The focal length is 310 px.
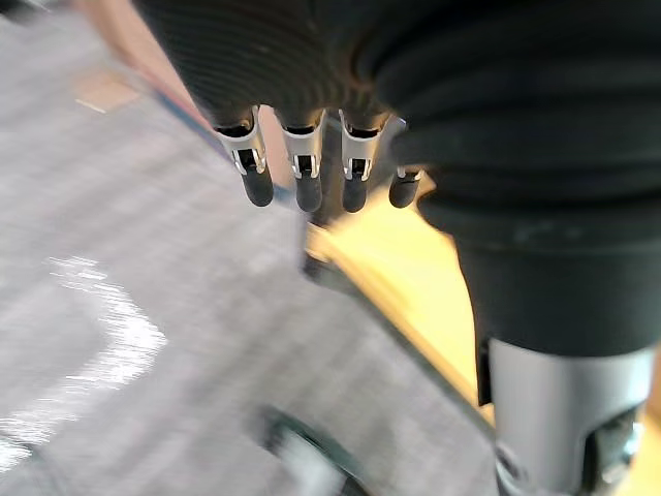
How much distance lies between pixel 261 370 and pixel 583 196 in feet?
1.894

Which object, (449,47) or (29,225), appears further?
(29,225)

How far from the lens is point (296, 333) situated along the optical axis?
58.8 cm

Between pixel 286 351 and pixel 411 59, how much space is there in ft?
1.877

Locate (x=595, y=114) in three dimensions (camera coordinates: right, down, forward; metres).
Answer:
(0.033, -0.018, 0.039)

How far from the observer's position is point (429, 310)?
43.4 cm

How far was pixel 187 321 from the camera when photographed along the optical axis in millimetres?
561

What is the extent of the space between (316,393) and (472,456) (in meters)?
0.304

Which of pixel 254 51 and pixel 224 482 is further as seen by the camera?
pixel 224 482

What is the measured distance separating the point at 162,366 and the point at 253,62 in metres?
0.585

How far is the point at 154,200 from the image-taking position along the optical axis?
2.074 feet

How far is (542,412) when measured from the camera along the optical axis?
54 millimetres

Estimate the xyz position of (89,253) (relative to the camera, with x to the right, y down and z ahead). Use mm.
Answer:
(-460, -7, 573)

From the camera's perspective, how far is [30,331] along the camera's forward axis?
511 millimetres

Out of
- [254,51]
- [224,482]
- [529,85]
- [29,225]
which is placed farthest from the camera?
[29,225]

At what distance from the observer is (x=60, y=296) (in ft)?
1.768

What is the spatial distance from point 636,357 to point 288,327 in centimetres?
57.3

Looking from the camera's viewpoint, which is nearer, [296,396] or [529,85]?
[529,85]

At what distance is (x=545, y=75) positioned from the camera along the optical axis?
0.130ft

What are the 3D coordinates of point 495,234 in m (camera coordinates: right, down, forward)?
(0.026, -0.004, 0.051)

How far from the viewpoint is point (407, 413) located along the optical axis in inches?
22.38

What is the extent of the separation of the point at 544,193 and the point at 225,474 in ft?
1.974

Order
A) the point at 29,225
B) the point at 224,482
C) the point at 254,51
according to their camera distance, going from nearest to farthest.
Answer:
1. the point at 254,51
2. the point at 224,482
3. the point at 29,225
